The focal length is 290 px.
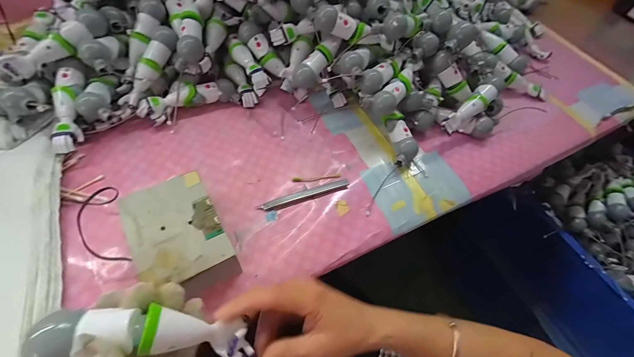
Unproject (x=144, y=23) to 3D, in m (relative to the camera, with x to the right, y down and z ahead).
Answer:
(-0.259, -0.233, 0.438)

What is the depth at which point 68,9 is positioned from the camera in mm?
420

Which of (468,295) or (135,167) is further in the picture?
(468,295)

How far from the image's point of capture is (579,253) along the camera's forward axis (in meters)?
0.652

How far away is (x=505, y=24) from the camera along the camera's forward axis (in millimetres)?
610

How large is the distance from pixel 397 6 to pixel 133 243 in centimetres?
50.2

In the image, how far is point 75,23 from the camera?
0.402 m

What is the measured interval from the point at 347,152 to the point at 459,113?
0.189 metres

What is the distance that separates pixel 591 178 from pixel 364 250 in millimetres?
689

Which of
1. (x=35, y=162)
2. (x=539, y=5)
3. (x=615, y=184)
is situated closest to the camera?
(x=35, y=162)

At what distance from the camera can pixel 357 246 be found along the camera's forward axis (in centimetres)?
38.3

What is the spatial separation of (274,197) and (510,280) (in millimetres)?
804

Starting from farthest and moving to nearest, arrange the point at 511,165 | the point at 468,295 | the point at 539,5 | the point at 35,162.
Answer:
the point at 468,295, the point at 539,5, the point at 511,165, the point at 35,162

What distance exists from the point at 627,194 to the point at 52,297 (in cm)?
104.1

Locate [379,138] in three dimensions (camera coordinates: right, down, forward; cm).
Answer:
(10.5, -6.6, 48.6)

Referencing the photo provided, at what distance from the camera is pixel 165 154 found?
1.412 feet

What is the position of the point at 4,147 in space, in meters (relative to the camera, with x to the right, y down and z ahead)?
(-0.418, -0.042, 0.389)

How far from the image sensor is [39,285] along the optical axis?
1.036 ft

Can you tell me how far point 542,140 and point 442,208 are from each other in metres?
0.243

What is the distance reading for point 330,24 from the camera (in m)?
0.430

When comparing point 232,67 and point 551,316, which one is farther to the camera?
point 551,316

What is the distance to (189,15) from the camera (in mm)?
438

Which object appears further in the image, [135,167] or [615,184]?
[615,184]
